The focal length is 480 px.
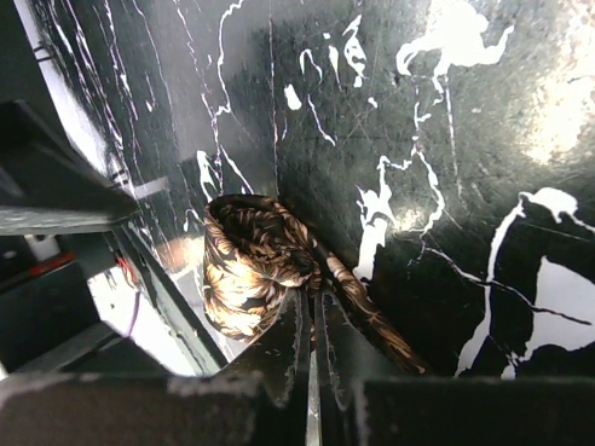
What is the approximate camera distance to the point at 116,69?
0.26 meters

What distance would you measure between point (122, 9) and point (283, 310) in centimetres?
15.8

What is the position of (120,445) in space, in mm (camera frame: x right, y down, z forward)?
(-12, 15, 32)

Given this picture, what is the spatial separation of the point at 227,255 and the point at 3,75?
294 mm

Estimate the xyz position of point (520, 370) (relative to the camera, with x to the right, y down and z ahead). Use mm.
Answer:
(46, 30, 93)

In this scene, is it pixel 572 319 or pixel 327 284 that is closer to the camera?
pixel 572 319

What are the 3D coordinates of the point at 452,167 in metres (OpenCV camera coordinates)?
(0.029, -0.010, 0.086)

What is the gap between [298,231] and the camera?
0.478 feet

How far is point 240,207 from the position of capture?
154 millimetres

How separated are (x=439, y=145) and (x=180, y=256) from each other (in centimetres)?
26.5

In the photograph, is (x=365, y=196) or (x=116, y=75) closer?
(x=365, y=196)

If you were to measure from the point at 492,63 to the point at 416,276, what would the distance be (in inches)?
2.13

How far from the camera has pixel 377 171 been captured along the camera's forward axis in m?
0.10

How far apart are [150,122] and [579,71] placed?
8.63 inches

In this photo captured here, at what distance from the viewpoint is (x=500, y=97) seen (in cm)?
7.2

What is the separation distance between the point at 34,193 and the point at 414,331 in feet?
0.42

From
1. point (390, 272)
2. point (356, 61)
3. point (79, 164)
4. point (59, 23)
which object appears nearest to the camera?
point (356, 61)

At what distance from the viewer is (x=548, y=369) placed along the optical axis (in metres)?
0.09

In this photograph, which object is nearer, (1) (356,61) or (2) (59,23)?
(1) (356,61)

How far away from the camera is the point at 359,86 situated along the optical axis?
0.10 metres

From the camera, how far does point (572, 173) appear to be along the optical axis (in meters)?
0.07

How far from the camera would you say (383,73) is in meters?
0.09

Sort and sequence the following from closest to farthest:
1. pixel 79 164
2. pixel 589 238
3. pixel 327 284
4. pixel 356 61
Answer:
pixel 589 238 < pixel 356 61 < pixel 327 284 < pixel 79 164
